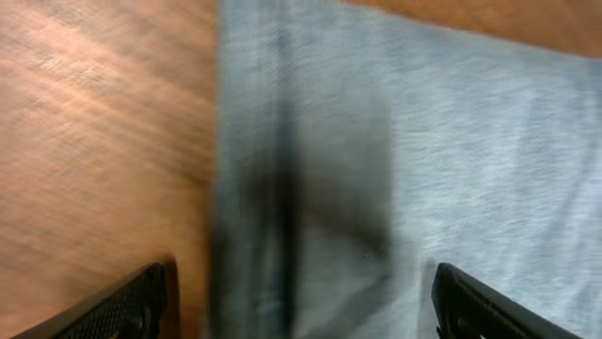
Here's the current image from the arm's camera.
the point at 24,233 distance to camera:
9.2 centimetres.
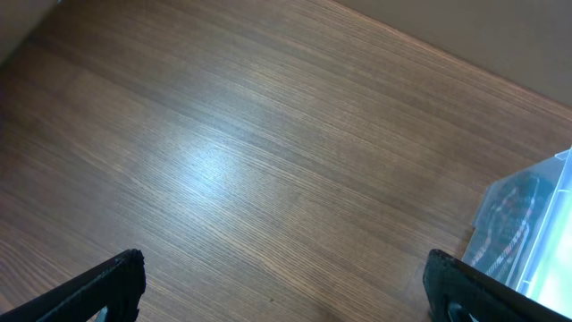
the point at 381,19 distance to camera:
43.2 centimetres.
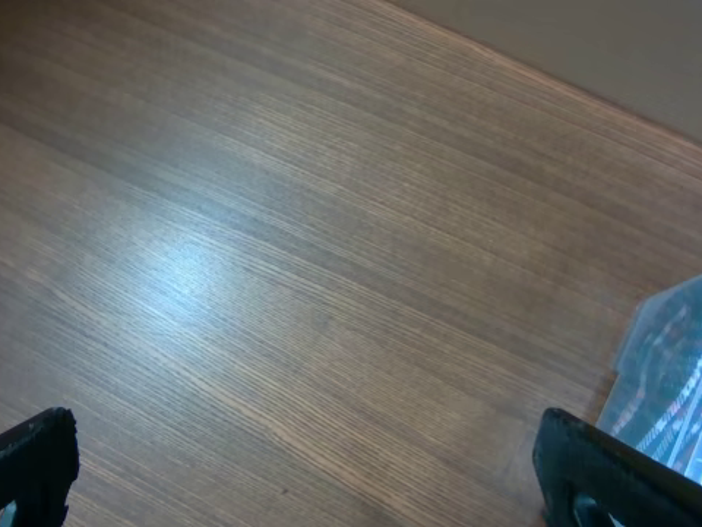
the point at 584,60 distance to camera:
44.2 centimetres.
